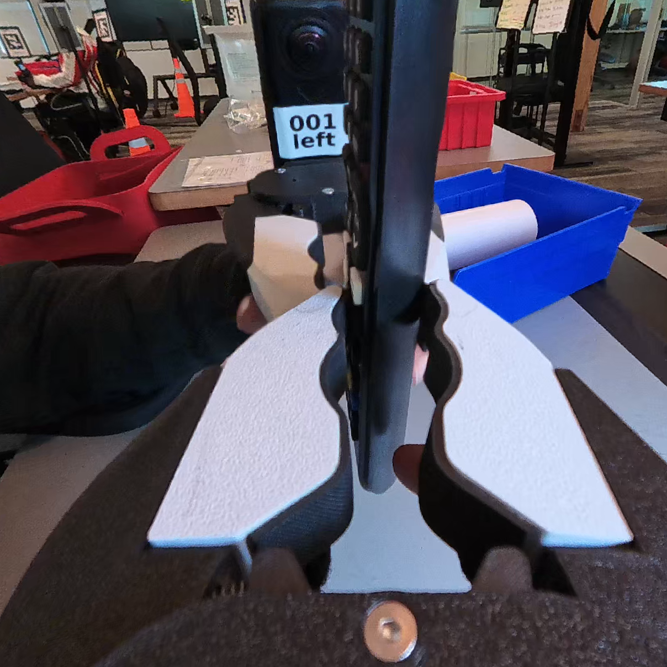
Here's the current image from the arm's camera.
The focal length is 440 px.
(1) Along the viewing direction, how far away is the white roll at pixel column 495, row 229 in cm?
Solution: 53.3 centimeters
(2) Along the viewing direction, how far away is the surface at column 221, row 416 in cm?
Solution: 8.6 centimeters
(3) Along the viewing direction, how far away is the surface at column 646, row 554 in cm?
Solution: 5.6 centimeters
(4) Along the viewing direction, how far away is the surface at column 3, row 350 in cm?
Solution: 35.9 centimeters
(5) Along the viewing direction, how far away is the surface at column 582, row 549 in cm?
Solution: 5.8 centimeters
